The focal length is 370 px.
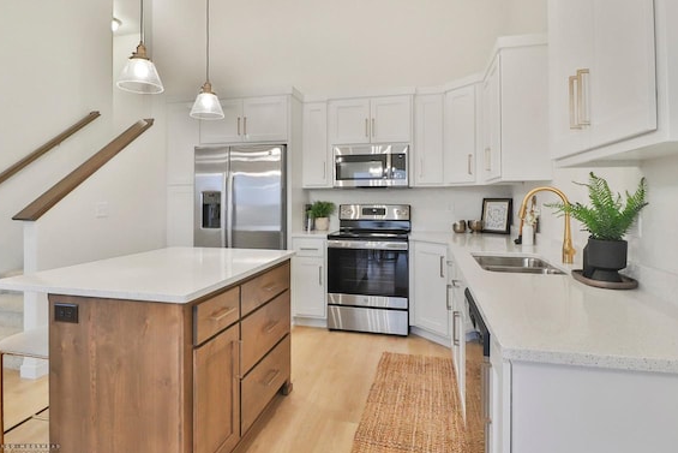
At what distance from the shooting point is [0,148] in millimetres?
3270

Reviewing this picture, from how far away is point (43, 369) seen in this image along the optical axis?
260 cm

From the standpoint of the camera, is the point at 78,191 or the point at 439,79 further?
the point at 439,79

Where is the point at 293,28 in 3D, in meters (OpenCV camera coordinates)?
(-0.52, -2.26, 4.20)

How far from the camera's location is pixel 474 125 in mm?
3341

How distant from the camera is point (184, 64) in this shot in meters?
4.67

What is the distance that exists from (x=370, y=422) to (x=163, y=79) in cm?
468

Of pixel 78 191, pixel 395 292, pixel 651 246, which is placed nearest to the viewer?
pixel 651 246

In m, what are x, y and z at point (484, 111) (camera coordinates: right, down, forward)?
(1.18, -0.94, 3.06)

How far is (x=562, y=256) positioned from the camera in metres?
2.05

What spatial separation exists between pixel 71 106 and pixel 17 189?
1102mm

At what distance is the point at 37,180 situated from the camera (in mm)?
3587

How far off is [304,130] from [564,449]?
3491mm

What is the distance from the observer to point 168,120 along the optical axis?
394 cm

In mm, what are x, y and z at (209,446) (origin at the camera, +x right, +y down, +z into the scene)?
(-518, 875, 1504)

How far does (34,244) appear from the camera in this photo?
2.50m

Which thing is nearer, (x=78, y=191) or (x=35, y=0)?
(x=78, y=191)

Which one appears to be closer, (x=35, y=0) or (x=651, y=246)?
(x=651, y=246)

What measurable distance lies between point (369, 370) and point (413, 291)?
913 millimetres

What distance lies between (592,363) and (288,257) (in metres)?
1.67

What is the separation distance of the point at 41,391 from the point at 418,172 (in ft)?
11.1

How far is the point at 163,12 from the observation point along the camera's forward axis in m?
4.69

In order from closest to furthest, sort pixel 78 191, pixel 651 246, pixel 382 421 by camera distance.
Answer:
pixel 651 246
pixel 382 421
pixel 78 191
